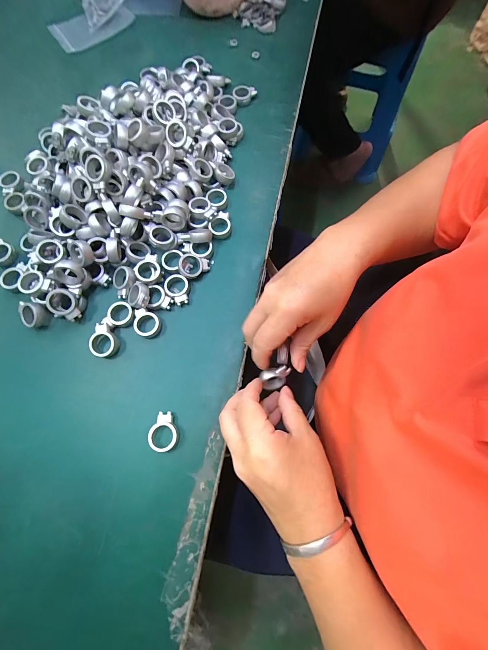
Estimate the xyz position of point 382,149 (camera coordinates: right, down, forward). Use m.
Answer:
(0.491, -0.624, 0.990)

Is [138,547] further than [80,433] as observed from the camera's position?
No

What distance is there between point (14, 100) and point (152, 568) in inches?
24.74

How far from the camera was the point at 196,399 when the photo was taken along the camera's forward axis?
0.901ft

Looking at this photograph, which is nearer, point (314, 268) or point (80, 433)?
point (314, 268)

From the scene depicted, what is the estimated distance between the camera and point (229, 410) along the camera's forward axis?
0.800 ft

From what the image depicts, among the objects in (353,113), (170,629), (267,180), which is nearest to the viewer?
(170,629)

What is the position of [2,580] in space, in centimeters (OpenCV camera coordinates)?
(-20.1, 21.3, 23.2)

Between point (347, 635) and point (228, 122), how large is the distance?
0.509m

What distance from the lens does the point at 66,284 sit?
0.955ft

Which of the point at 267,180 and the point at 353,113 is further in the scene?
the point at 353,113

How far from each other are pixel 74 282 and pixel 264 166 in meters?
0.271

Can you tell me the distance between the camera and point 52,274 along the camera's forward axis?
0.285 m

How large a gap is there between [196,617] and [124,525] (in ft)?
2.360

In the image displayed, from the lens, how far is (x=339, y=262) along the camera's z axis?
23.4 cm

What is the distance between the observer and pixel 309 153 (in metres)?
1.071

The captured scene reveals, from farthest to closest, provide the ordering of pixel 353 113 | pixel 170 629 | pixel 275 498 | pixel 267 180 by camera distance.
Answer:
pixel 353 113 > pixel 267 180 > pixel 170 629 > pixel 275 498

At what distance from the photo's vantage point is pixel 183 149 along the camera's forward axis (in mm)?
322

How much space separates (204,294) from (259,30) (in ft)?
1.533

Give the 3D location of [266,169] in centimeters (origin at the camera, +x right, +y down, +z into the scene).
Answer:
(2.9, -20.3, 36.3)

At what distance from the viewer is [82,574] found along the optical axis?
0.767 feet

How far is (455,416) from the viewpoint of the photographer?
0.525 ft

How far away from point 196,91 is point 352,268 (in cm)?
33.7
